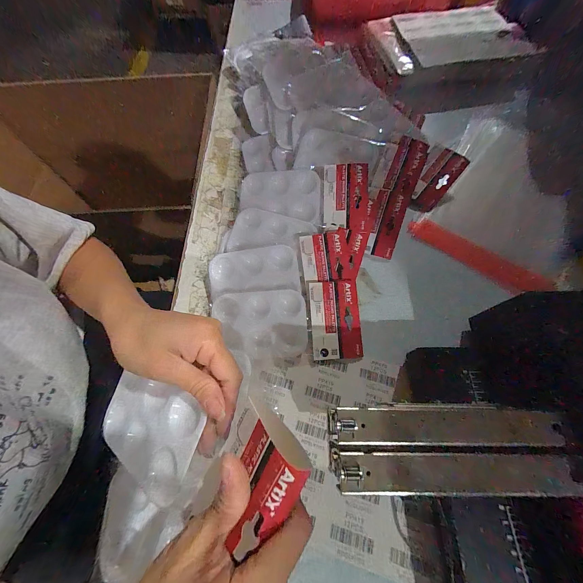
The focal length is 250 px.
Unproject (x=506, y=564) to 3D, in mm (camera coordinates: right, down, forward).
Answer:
(180, 229, 206)

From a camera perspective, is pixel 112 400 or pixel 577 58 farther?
pixel 577 58

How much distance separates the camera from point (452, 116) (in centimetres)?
49.0

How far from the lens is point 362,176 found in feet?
1.183

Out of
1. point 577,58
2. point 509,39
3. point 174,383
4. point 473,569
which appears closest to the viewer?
point 174,383

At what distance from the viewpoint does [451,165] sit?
0.397 m

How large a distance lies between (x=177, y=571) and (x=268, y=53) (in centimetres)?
65.1

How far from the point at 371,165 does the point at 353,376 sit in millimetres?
299

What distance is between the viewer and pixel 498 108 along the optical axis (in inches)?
17.84

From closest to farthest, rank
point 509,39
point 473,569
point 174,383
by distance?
point 174,383, point 473,569, point 509,39

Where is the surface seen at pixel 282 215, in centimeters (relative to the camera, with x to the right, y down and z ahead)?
(-1.3, -11.4, 36.7)

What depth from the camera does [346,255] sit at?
344 millimetres

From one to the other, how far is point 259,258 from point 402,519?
1.093ft

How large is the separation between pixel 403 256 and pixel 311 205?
16.1 centimetres

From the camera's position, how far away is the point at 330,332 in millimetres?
318

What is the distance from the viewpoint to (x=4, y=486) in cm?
18.3

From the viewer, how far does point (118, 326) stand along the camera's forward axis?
184mm

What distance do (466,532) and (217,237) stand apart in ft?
1.480

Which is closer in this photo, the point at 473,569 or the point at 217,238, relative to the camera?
the point at 473,569

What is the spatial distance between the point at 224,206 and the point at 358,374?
344mm

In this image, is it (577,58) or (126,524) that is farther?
(577,58)

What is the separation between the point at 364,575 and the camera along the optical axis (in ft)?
0.777

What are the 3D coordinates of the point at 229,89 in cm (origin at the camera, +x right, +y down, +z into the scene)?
(-13.5, -44.1, 53.6)
